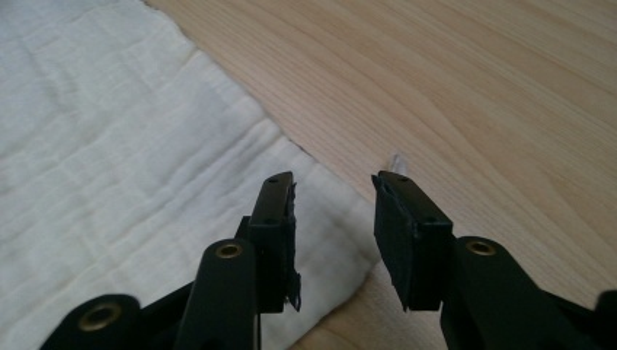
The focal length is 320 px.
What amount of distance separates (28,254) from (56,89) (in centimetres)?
8.2

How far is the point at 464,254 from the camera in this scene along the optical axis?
67 millimetres

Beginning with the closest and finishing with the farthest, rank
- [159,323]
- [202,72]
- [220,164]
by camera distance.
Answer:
[159,323] → [220,164] → [202,72]

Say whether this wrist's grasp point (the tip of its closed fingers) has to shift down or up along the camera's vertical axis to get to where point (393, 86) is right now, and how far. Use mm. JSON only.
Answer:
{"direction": "up", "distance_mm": 53}

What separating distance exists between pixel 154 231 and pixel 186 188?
2.1 cm

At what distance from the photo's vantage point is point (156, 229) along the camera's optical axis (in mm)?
125

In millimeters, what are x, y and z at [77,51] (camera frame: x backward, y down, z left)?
(-166, -66, 122)

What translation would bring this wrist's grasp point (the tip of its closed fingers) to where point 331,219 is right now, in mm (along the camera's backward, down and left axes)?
(-16, 9, -1)

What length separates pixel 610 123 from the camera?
153 millimetres

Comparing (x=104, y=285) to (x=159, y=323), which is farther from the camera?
(x=104, y=285)

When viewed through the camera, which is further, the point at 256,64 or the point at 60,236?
the point at 256,64

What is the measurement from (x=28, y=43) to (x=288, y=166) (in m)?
0.160

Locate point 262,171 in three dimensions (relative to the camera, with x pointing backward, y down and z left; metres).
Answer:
(-0.138, -0.002, 0.019)

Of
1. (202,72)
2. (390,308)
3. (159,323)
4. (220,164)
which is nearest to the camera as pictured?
(159,323)

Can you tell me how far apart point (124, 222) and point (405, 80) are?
14.5cm

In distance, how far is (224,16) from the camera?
0.179 metres

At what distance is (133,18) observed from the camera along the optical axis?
0.584ft

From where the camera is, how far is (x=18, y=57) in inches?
6.44

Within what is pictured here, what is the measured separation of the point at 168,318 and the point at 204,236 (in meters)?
0.063

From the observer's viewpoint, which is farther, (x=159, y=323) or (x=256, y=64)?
(x=256, y=64)

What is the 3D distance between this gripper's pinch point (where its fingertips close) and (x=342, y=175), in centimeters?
2.7

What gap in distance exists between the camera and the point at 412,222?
7.1 cm

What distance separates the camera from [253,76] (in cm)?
16.0

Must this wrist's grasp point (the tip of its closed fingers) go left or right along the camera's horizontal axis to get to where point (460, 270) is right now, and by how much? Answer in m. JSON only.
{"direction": "right", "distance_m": 0.022}

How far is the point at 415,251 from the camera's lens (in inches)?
2.77

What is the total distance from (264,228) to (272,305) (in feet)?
0.065

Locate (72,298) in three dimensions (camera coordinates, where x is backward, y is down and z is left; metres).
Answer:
(-0.114, 0.044, 0.085)
